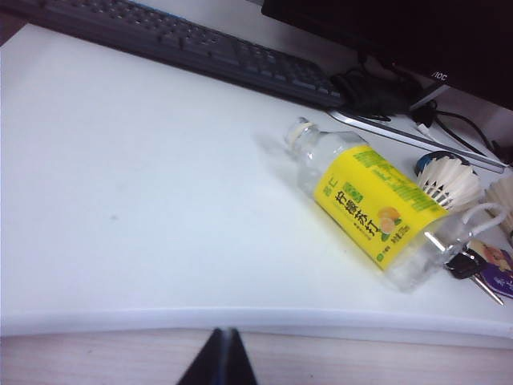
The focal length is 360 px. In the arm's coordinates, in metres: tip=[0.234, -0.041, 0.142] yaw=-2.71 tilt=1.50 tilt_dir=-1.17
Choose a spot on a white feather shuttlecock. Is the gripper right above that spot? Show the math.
White feather shuttlecock: pixel (451, 182)
Spot straight below the gripper: below the image
Offset right in the image ≈ 0.202 m
Offset up in the image ≈ 0.232 m
Image right, in the arm's axes = (cos(yaw), sin(yaw)) = (cos(-2.71), sin(-2.71)) = (-0.908, -0.418)
Image up, in the arm's axes = (-sin(yaw), cos(yaw)) = (0.418, -0.908)
Move = offset right · image right + offset up · image up = 0.202 · (-0.908, -0.418) + 0.232 · (0.418, -0.908) = (-0.086, -0.295) m
Goal = tip + move = (0.234, -0.041) + (-0.086, -0.295) = (0.148, -0.336) m
Distance to move = √((-0.086)² + (-0.295)²) = 0.307 m
Lined up (within 0.02 m)? 0.307 ≥ 0.02, so no
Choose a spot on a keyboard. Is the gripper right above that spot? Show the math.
Keyboard: pixel (131, 27)
Spot straight below the gripper: below the image
Offset right in the image ≈ -0.133 m
Offset up in the image ≈ 0.367 m
Image right, in the arm's axes = (cos(yaw), sin(yaw)) = (cos(-2.71), sin(-2.71)) = (-0.908, -0.418)
Image up, in the arm's axes = (-sin(yaw), cos(yaw)) = (0.418, -0.908)
Move = offset right · image right + offset up · image up = -0.133 · (-0.908, -0.418) + 0.367 · (0.418, -0.908) = (0.274, -0.278) m
Goal = tip + move = (0.234, -0.041) + (0.274, -0.278) = (0.508, -0.319) m
Distance to move = √(0.274² + (-0.278)²) = 0.390 m
Lined up (within 0.02 m)? 0.390 ≥ 0.02, so no
